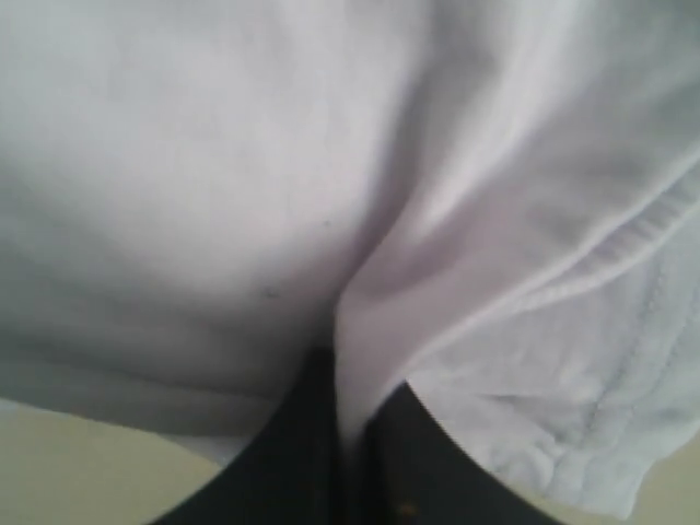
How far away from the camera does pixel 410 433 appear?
8.3cm

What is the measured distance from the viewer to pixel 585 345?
124mm

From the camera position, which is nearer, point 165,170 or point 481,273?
point 165,170

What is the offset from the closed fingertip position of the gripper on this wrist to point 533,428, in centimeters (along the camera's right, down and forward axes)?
(4.7, 1.5, 1.5)

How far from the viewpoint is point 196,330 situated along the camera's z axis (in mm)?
110

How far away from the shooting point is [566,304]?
119 millimetres

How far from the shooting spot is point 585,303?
12.0 centimetres

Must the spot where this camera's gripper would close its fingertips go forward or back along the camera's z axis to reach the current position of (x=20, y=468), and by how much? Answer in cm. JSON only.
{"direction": "forward", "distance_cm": 4.7}

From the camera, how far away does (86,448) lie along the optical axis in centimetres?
15.8

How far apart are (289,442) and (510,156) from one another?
0.220ft

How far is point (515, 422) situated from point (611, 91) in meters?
0.081

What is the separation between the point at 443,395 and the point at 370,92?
71mm

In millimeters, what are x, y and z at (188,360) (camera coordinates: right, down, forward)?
(-33, 25, 113)

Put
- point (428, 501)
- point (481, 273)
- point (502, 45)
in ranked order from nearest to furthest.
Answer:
point (428, 501) < point (502, 45) < point (481, 273)

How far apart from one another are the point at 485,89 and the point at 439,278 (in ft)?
0.128

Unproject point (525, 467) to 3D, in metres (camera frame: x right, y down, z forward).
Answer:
(0.046, 0.059, 0.142)

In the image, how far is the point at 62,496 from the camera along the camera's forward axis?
170mm

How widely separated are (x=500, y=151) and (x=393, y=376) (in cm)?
4.8

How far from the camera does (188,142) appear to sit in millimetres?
92

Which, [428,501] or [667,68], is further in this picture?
[667,68]

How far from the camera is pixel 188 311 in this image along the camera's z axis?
108 mm

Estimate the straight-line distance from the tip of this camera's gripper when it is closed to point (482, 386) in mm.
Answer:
32

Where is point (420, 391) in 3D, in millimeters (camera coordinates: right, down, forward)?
(16, 34, 121)

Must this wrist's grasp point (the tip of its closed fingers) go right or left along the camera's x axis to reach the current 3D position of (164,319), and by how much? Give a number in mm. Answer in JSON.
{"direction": "left", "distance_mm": 36}

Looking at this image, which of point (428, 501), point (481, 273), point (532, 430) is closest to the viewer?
point (428, 501)
